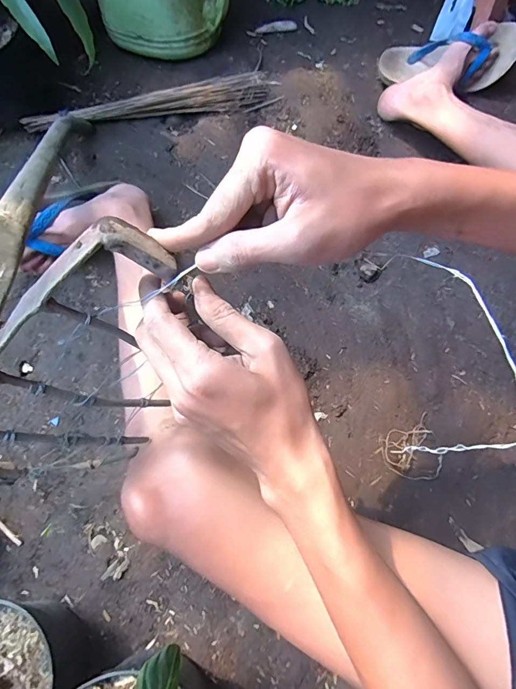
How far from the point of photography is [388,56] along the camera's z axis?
2.551 feet

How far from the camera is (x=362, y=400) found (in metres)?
0.572

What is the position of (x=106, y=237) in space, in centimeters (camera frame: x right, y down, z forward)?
(-7.9, -5.6, 21.0)

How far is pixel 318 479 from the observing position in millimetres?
242

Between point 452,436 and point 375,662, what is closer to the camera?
point 375,662

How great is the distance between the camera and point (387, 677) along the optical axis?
0.242 meters

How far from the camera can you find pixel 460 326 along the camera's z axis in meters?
0.620

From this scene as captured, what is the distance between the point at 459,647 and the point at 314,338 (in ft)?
1.313

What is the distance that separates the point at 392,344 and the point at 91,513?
1.604 feet

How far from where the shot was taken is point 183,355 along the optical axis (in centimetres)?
22.5

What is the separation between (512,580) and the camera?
1.116 ft

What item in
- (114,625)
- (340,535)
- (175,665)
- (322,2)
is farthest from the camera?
(322,2)

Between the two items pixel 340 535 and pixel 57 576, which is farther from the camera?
pixel 57 576

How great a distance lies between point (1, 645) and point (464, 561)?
0.461m

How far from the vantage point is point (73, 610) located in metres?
0.481

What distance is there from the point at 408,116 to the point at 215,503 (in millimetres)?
722

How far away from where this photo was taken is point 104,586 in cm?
48.9

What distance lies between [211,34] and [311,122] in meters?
0.291

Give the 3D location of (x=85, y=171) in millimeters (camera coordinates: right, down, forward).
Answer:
(-326, -326, 757)

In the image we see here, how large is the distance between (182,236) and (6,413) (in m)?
0.500

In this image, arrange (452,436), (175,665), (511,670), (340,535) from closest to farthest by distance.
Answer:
(340,535) → (511,670) → (175,665) → (452,436)

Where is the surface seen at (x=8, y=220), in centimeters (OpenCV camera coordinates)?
(-22.6, -11.3, 36.3)

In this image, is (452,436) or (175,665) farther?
(452,436)
